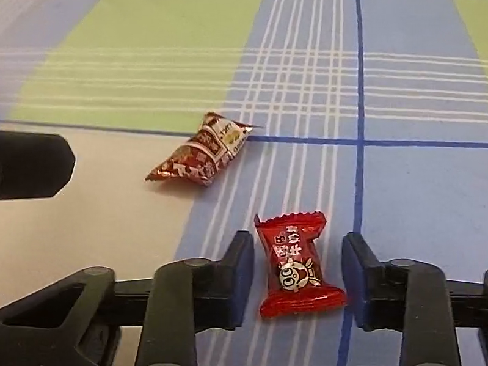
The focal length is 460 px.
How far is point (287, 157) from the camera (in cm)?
21.7
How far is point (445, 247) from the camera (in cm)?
17.5
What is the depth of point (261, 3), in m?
0.34
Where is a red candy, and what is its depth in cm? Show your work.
Position in the image: (296, 283)
Endpoints: (296, 214), (302, 311)
Span in the image = sqrt((302 - 296)^2 + (311 - 214)^2) = 97 px
Real span: about 3.5 cm
Depth = focal length * real span / span in the image = 460 * 3.5 / 97 = 16.6 cm
